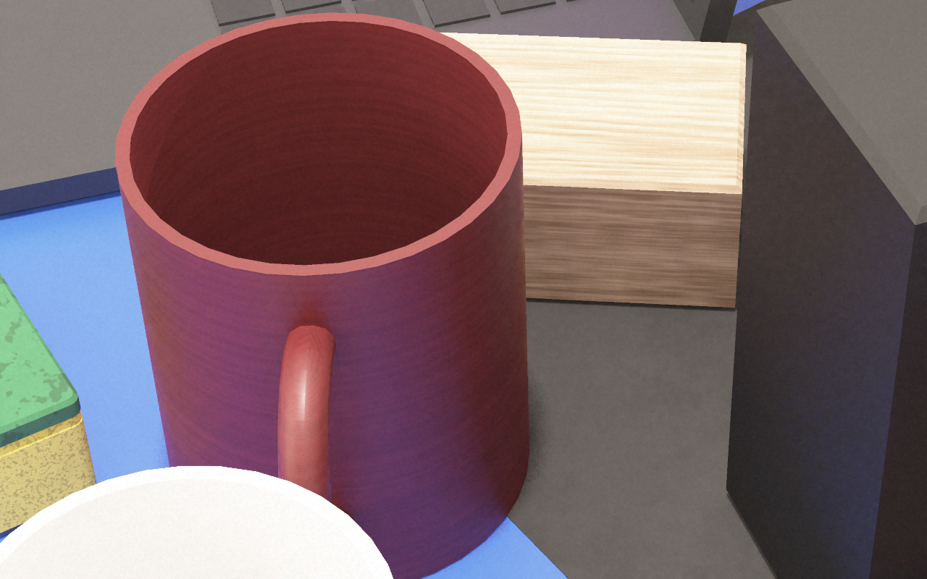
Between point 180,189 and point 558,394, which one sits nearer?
point 180,189

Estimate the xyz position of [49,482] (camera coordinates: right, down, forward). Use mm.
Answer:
(-94, 44, 540)

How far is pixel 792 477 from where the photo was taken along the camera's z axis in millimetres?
498

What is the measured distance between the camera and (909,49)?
436 mm

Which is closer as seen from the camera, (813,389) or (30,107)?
(813,389)

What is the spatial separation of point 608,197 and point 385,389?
104 millimetres

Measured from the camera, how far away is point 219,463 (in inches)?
20.10

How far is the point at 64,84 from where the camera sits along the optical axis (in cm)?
64.4

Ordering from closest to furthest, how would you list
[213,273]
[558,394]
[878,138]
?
[878,138], [213,273], [558,394]

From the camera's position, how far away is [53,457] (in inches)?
21.09

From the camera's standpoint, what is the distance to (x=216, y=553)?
0.419m

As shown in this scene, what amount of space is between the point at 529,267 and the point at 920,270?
0.601 feet

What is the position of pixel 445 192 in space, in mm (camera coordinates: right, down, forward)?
(-4, -22, 543)

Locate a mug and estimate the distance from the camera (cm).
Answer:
[364, 334], 47.4 cm

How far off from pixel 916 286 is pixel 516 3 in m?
0.266

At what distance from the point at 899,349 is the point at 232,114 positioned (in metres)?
0.173

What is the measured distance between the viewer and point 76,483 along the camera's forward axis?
545 millimetres

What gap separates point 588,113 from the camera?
58.2 cm
